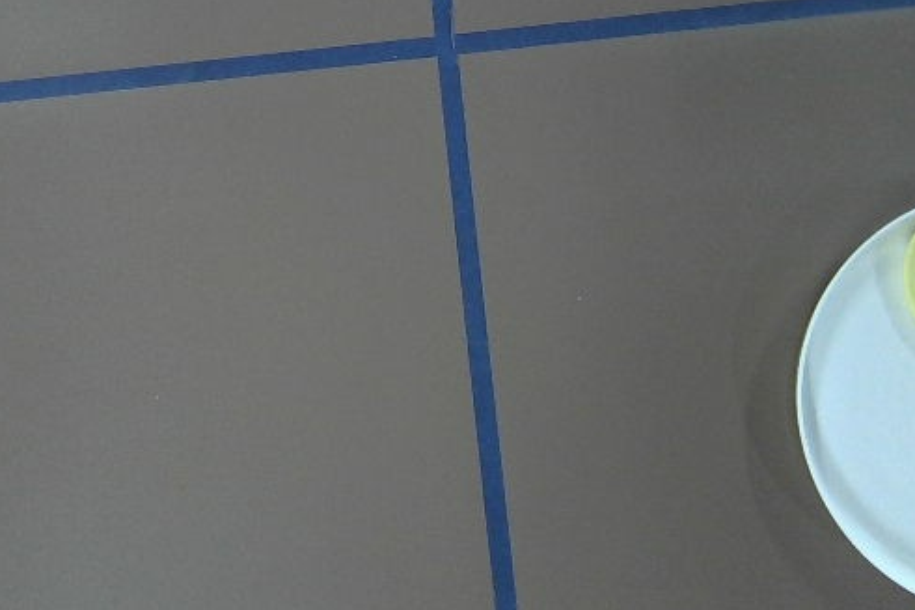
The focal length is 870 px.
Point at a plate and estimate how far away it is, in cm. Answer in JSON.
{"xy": [878, 385], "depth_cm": 39.0}
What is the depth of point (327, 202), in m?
0.405
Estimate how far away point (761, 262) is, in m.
0.398
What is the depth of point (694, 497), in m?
0.393
